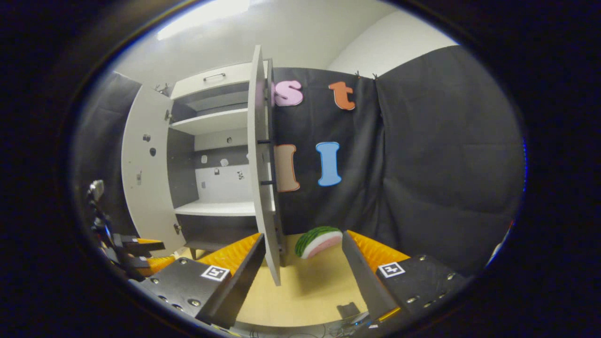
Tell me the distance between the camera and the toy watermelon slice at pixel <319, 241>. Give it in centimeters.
73.0 cm
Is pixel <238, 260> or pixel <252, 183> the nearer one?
Pixel <238, 260>
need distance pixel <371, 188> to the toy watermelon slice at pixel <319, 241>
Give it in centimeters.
58.2 cm
